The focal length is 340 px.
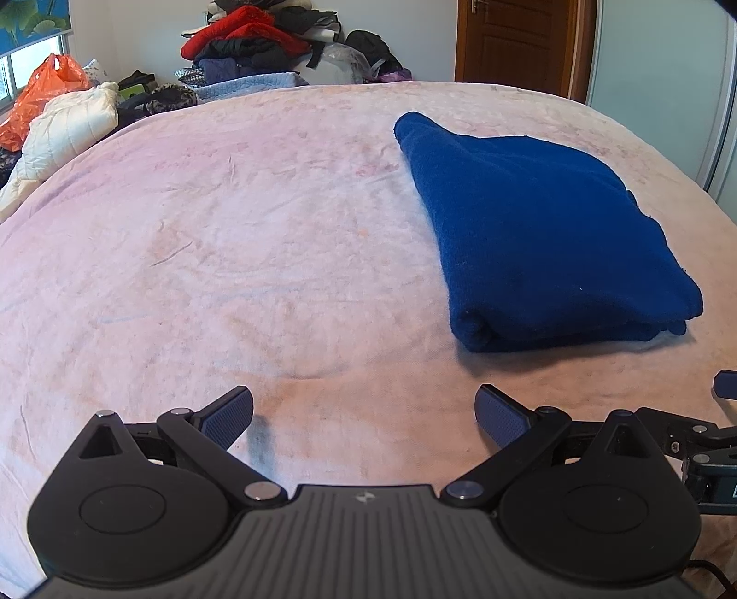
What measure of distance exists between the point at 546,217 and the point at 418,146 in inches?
5.71

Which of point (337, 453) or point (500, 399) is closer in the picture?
point (500, 399)

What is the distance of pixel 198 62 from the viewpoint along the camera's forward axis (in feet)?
4.448

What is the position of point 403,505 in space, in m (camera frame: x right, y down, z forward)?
(0.007, 0.037, 0.056)

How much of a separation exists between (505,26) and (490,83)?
0.460 m

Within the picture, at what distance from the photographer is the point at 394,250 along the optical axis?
26.0cm

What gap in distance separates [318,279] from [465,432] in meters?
0.142

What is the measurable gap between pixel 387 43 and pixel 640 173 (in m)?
2.113

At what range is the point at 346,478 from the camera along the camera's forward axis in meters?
0.151

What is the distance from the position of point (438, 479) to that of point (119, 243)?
1.128 feet

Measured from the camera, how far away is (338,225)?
0.932ft

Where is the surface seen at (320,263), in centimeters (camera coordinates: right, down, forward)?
(-3.3, -3.1, 25.3)

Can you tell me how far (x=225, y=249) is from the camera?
266 mm

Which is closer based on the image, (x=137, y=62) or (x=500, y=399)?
(x=500, y=399)

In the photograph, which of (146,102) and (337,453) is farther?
(146,102)

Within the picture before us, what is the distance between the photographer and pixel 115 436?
0.071 meters

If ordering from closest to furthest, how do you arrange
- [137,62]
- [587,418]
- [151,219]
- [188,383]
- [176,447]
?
[176,447] → [587,418] → [188,383] → [151,219] → [137,62]

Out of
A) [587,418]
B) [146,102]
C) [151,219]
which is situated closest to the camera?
[587,418]

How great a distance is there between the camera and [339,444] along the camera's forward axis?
6.47 inches

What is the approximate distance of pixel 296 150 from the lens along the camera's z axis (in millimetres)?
398

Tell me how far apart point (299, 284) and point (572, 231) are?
0.650 ft

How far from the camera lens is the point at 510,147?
0.323m

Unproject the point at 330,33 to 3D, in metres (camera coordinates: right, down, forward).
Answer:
(-0.192, -1.546, 1.502)
